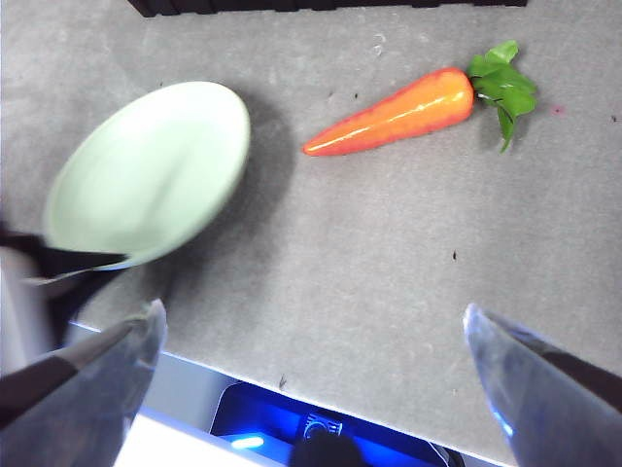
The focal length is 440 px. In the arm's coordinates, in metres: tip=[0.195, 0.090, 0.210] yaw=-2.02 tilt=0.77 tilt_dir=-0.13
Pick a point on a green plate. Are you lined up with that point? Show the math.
Green plate: pixel (154, 174)
Spot straight below the gripper: (398, 360)
Error right in the image ≈ -0.213 m
Error up in the image ≈ 0.166 m
Image right, in the arm's axes = (cos(yaw), sin(yaw)) = (cos(-2.02), sin(-2.02)) = (-0.434, -0.901)
Image up, in the arm's axes = (-sin(yaw), cos(yaw)) = (0.901, -0.434)
Move = error right · image right + error up · image up = -0.213 · (-0.434, -0.901) + 0.166 · (0.901, -0.434) = (0.242, 0.120) m
Target = tip + move = (0.195, 0.090) + (0.242, 0.120) = (0.437, 0.210) m
Distance to move = √(0.242² + 0.120²) = 0.270 m
Lined up (within 0.02 m)? 0.270 ≥ 0.02, so no
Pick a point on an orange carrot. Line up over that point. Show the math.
Orange carrot: pixel (434, 102)
Spot straight below the gripper: (398, 360)
Error right in the image ≈ 0.041 m
Error up in the image ≈ 0.179 m
Image right, in the arm's axes = (cos(yaw), sin(yaw)) = (cos(-2.02), sin(-2.02)) = (-0.434, -0.901)
Image up, in the arm's axes = (-sin(yaw), cos(yaw)) = (0.901, -0.434)
Move = error right · image right + error up · image up = 0.041 · (-0.434, -0.901) + 0.179 · (0.901, -0.434) = (0.143, -0.115) m
Target = tip + move = (0.195, 0.090) + (0.143, -0.115) = (0.338, -0.025) m
Distance to move = √(0.143² + (-0.115)²) = 0.184 m
Already lined up (within 0.02 m)? 0.184 ≥ 0.02, so no
